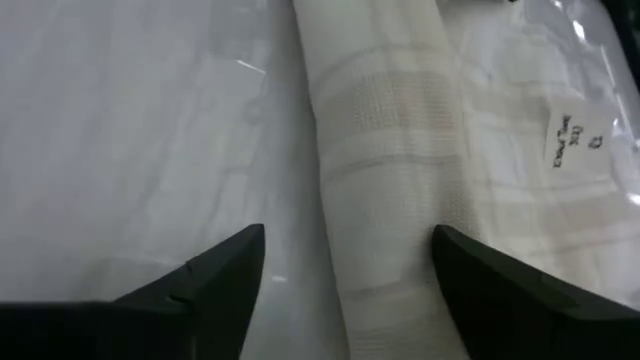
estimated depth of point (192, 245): 0.100 m
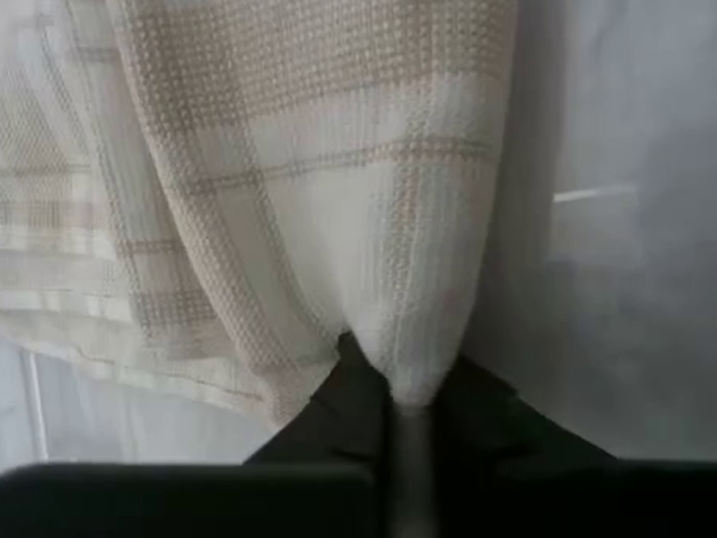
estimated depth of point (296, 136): 0.111 m
